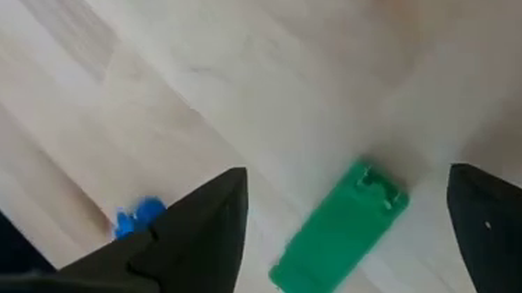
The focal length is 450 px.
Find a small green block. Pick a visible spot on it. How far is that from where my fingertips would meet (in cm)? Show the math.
Where the fingertips would meet: at (346, 183), depth ≈ 10.9 cm
Small green block: at (339, 236), depth ≈ 11.7 cm
Ahead = object depth - fingertip depth = 11.7 - 10.9 = 0.8 cm
Right of the fingertips ≈ -0.1 cm
Down from the fingertips ≈ 1.5 cm
Total distance = √(ahead² + right² + down²) = √(0.8² + (-0.1)² + 1.5²) = 1.7 cm
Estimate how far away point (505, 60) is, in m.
0.10
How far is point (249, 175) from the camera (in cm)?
15.5
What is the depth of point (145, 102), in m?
0.17
